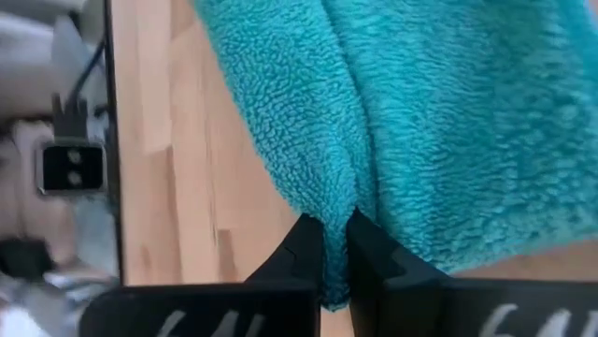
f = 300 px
What's the distance from my viewpoint to the spot at pixel <131, 129>? Around 25.3 centimeters
Can you estimate how far the spot at pixel <518, 267> is from the spot at pixel <349, 247>? Around 5.1 centimeters
Could you work out the distance between the spot at pixel <430, 198> and the spot at pixel <534, 196>? Around 2.7 centimeters
how far is the spot at pixel <497, 40> from the spot at pixel <131, 129> in real life Around 25.9 centimeters
What's the z-distance of the spot at pixel <534, 196> from the camera? Around 8.3 centimeters
